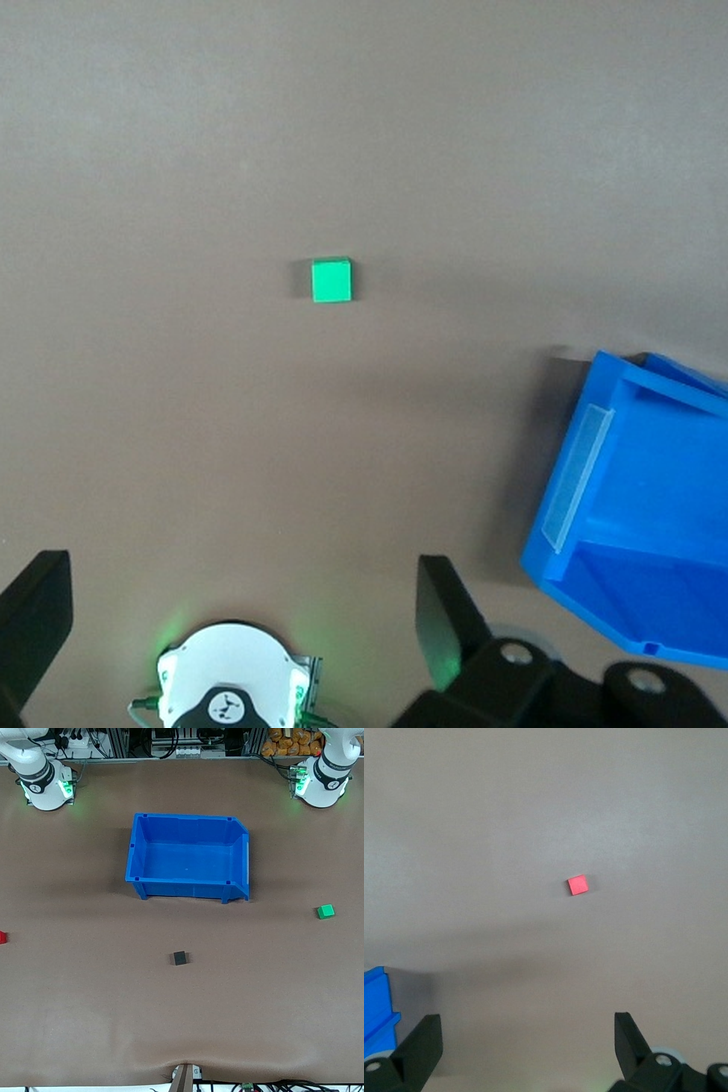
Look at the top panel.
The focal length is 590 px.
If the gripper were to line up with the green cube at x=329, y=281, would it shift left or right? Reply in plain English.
Horizontally, the green cube at x=329, y=281 is offset from the gripper to the right.
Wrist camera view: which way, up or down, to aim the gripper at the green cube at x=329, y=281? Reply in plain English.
For the jaws to point directly at the green cube at x=329, y=281, the camera frame direction is up.
